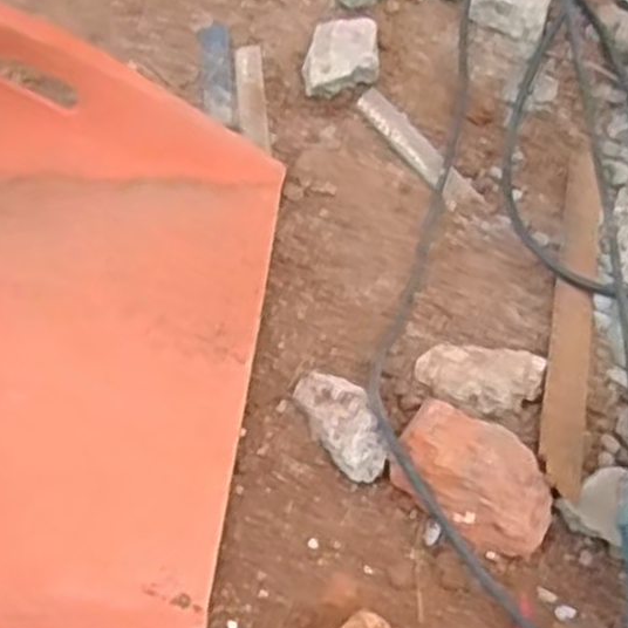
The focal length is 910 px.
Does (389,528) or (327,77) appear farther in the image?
(327,77)

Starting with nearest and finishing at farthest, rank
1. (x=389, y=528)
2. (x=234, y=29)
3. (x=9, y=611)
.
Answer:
(x=9, y=611)
(x=389, y=528)
(x=234, y=29)

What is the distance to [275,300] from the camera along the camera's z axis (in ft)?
2.34

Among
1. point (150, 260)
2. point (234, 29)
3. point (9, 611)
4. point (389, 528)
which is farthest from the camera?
point (234, 29)

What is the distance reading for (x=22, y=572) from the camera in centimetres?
57.2

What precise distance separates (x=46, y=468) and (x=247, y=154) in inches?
11.74

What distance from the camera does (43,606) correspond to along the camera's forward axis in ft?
1.81

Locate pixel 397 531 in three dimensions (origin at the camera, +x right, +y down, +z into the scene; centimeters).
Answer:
(5.6, 14.5, 60.4)

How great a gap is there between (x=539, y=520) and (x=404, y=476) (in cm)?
9.0

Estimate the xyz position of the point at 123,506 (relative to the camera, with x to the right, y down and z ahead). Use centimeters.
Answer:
(-12.7, 12.8, 60.6)

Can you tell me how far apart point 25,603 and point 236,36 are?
0.51m

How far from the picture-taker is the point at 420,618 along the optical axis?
0.57 metres

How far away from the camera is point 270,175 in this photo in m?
0.74

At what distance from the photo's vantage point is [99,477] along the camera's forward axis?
2.039 ft

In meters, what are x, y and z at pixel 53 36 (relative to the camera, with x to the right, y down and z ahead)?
(-0.197, -0.210, 0.701)

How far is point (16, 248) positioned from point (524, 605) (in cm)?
45.3

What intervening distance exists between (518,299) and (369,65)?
237mm

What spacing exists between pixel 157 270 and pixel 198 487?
179mm

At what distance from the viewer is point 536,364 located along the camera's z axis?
2.075 ft

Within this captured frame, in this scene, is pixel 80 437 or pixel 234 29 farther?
pixel 234 29

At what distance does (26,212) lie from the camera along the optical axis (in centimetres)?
72.3

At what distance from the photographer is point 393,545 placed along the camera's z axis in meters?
0.60

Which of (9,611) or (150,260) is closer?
(9,611)
